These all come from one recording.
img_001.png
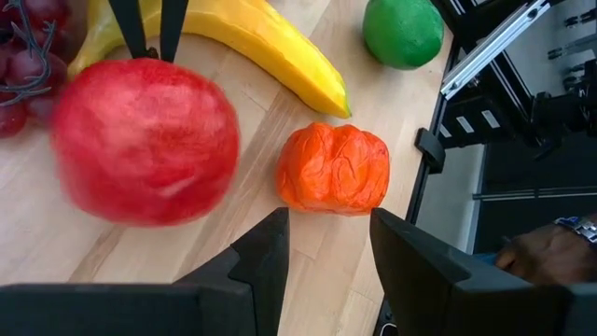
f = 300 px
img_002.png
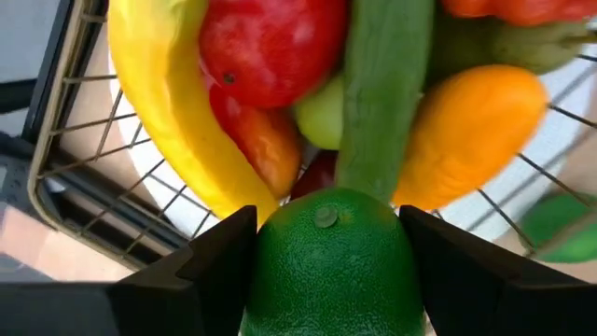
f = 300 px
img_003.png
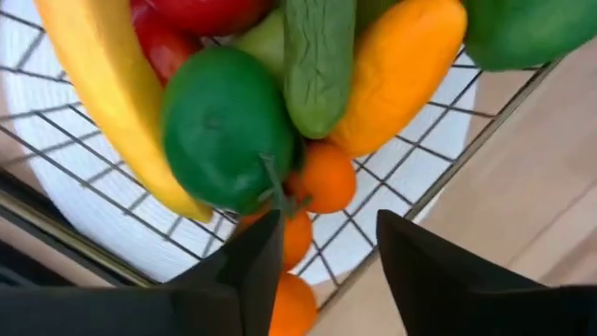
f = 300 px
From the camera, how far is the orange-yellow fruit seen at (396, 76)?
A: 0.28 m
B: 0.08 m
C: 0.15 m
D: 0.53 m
C

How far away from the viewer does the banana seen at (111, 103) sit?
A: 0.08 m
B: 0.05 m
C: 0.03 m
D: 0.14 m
D

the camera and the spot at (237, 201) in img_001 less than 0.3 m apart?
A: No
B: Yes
B

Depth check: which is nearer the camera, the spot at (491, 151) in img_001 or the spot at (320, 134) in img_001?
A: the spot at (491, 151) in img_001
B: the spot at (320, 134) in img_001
B

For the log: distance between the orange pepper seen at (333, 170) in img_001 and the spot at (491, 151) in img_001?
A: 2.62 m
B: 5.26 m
A

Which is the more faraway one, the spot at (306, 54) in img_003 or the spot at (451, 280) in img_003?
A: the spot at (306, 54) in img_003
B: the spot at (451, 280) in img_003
A

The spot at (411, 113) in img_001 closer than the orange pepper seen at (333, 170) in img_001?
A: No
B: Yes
A

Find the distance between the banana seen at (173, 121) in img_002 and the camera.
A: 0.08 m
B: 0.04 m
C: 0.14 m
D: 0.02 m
C

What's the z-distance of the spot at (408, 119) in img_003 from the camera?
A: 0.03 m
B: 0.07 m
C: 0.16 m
C

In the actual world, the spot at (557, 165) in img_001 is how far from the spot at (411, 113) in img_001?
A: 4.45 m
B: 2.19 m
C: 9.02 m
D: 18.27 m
B

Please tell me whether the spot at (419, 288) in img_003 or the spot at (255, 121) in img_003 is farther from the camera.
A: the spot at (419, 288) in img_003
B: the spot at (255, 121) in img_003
B

